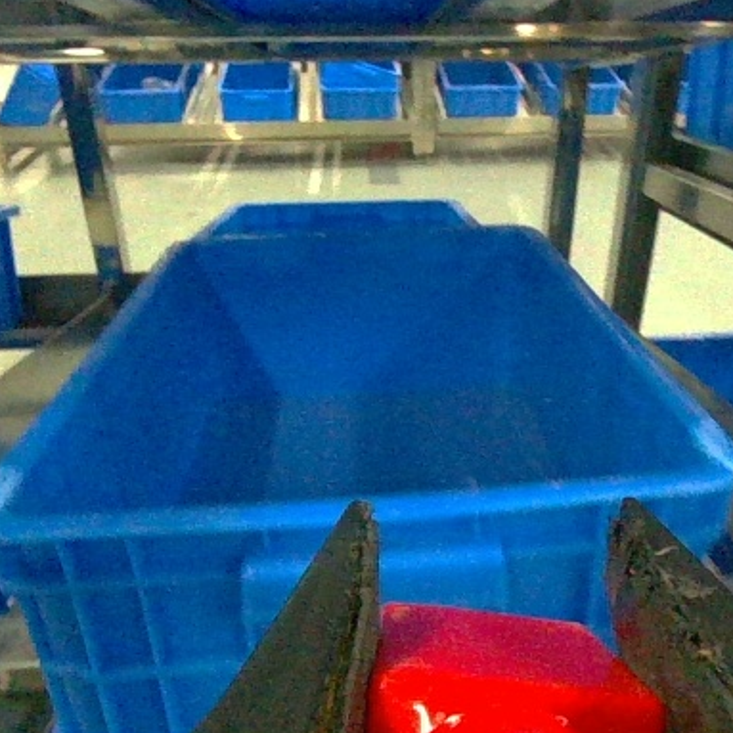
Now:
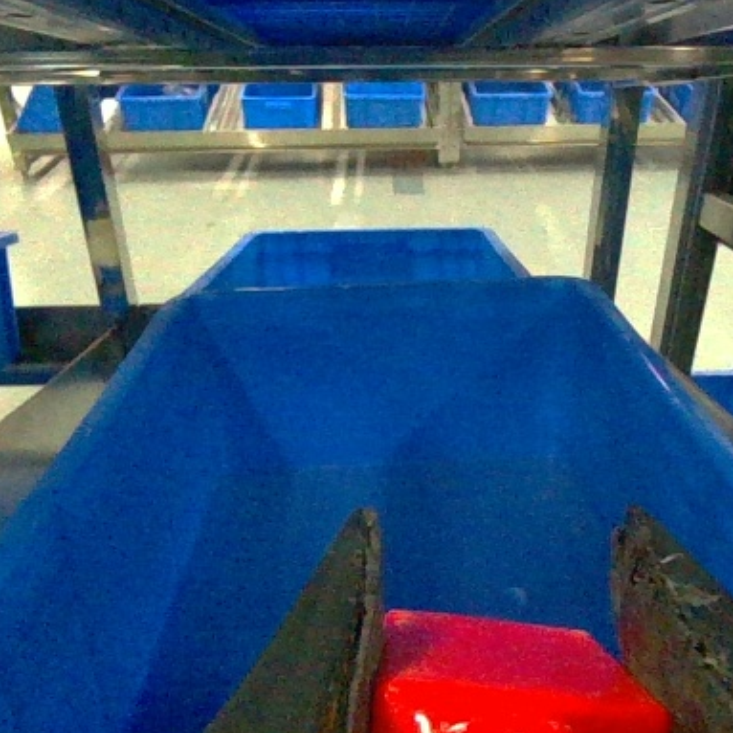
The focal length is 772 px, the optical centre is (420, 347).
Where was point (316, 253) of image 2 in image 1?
[297, 224]
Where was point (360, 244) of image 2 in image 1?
[337, 215]
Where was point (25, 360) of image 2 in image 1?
[25, 324]
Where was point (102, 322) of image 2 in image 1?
[98, 290]
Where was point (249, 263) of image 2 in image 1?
[237, 228]
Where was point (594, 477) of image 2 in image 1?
[538, 394]
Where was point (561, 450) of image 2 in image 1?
[513, 379]
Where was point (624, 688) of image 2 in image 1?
on the gripper
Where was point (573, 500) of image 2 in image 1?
[522, 417]
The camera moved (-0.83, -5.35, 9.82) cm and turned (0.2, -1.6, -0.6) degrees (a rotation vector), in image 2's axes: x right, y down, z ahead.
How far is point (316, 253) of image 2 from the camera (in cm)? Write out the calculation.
Same point in image 1: (297, 224)
Lens distortion: small
Without the rotation = (297, 224) rotated by (-0.2, 1.6, 0.6) degrees = (320, 226)
Shift in y = 226 − 253 = -27 px
Pixels from centre = 226 − 347 = -121 px
Depth = (focal length × move down − pixels from centre × move ahead) / shift = (772 × (-5.35) − (-121) × 9.82) / (-27) = (-4130.2 − (-1188.22)) / (-27) = -2941.98 / (-27) = 109.0 cm
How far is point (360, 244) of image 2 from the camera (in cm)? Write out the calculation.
Same point in image 1: (337, 215)
Lens distortion: small
Without the rotation = (337, 215) rotated by (-0.2, 1.6, 0.6) degrees = (360, 217)
Shift in y = 217 − 244 = -27 px
Pixels from centre = 217 − 347 = -130 px
Depth = (focal length × move down − pixels from centre × move ahead) / shift = (772 × (-5.35) − (-130) × 9.82) / (-27) = (-4130.2 − (-1276.6)) / (-27) = -2853.6 / (-27) = 105.7 cm
